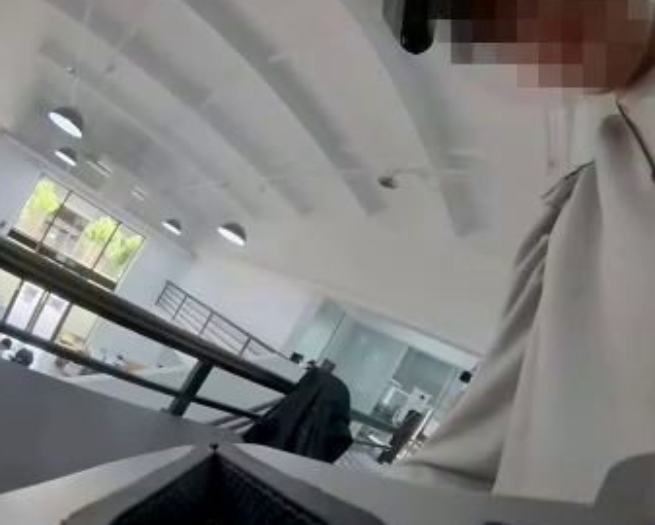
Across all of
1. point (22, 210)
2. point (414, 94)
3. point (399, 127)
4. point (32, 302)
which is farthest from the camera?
point (32, 302)

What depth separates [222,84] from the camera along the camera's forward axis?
3.408 metres

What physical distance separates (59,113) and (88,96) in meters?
2.011

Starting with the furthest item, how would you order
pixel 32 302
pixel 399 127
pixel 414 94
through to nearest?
pixel 32 302 → pixel 399 127 → pixel 414 94

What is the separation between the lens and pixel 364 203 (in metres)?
4.511

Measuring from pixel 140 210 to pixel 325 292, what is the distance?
449.6cm

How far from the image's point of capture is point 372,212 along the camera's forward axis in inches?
184.95

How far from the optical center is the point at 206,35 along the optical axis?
2724 millimetres

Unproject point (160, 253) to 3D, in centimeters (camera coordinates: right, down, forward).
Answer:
(-362.9, -27.4, 578.9)

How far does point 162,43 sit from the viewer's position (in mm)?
2921

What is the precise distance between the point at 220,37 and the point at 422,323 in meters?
3.976

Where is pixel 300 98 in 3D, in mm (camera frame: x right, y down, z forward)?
(-215, -1900, 3294)

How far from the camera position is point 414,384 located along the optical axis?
463.5cm

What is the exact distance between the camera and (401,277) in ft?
13.610

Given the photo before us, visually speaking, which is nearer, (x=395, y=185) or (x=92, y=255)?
(x=395, y=185)

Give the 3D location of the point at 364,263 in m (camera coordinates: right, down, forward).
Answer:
(0.542, 0.011, 4.517)

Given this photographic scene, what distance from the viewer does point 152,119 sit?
13.716 ft

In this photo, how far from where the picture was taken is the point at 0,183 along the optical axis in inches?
131.80

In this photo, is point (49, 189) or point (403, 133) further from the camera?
point (49, 189)

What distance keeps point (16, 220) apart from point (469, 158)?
751.5cm

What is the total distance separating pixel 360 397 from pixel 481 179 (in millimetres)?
3679

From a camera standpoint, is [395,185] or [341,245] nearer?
[395,185]

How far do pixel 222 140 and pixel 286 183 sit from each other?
1.279 m
